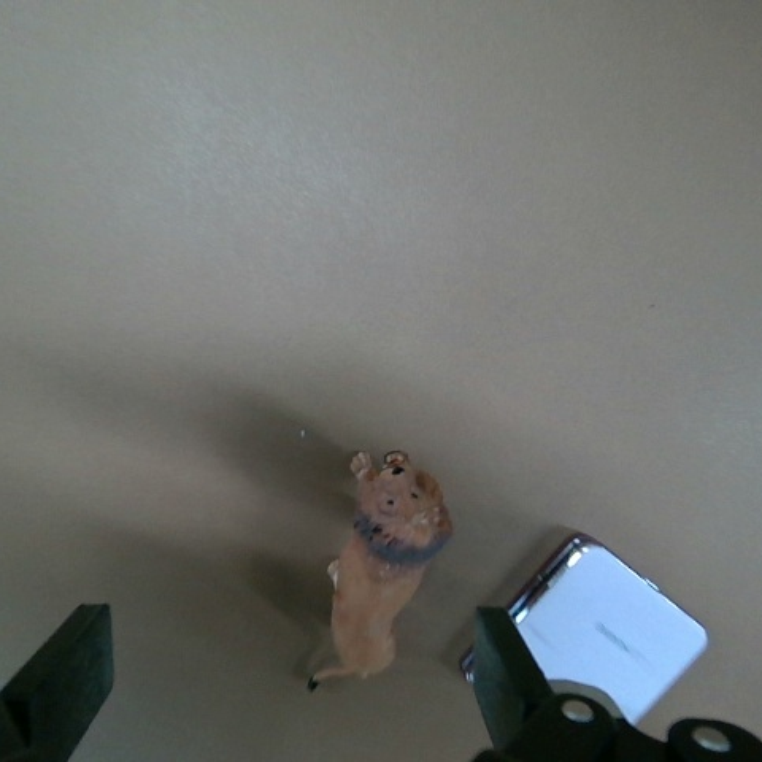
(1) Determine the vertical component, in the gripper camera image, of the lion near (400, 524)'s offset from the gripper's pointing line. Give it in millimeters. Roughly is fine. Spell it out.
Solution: twelve millimetres up
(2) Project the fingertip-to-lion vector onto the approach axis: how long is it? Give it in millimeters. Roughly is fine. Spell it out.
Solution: forty-five millimetres
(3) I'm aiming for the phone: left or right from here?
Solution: right
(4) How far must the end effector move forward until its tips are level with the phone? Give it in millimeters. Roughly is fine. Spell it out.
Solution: one hundred twelve millimetres
